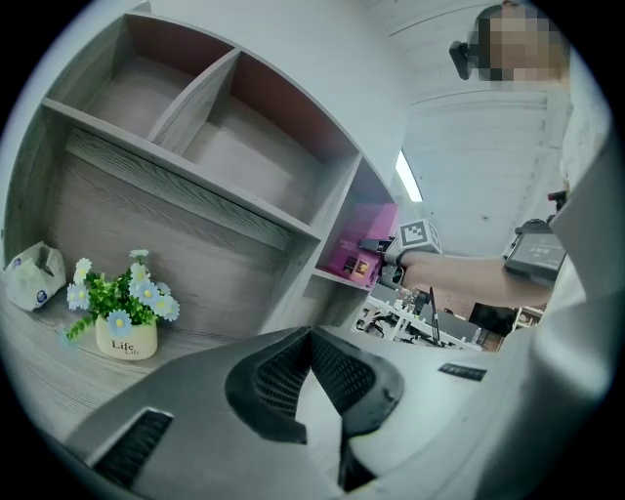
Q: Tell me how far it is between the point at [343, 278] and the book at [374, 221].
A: Approximately 19.8 centimeters
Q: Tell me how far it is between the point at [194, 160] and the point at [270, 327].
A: Approximately 39.4 centimeters
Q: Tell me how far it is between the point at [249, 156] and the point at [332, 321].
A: Approximately 56.0 centimeters
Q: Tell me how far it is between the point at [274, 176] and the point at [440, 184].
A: Approximately 282.3 centimeters
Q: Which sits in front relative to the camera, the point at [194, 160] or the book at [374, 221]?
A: The point at [194, 160]
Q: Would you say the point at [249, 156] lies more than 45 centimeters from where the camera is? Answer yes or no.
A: No
